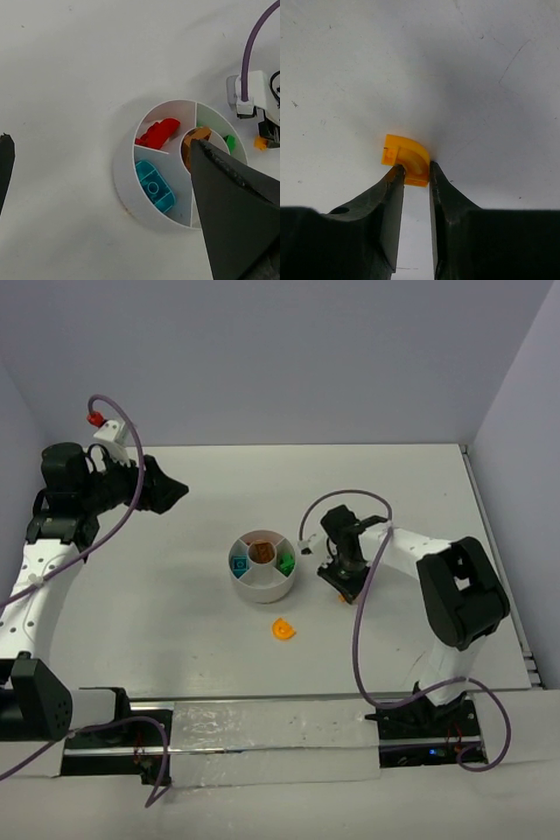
does the brown-orange brick located at (202, 132) fall within 50 cm of gripper tips yes
State the lateral offset of the red brick located at (160, 132) with respect to the gripper tips. (in cm) Digits only. Use signs: + is right. +6.1
Quick check: fingertips to the teal brick located at (154, 183), along the approach axis, how far in cm? Digits only. 9.4
What advance is still needed to bring the fingertips level with the green brick located at (229, 143) in cm? Digits only. 14.5
In this picture, the teal brick located at (154, 183) is left of the gripper or right? right
how far sideways is the green brick located at (229, 143) from the tool tip
(in cm) Digits only. Positive means right. +14.5
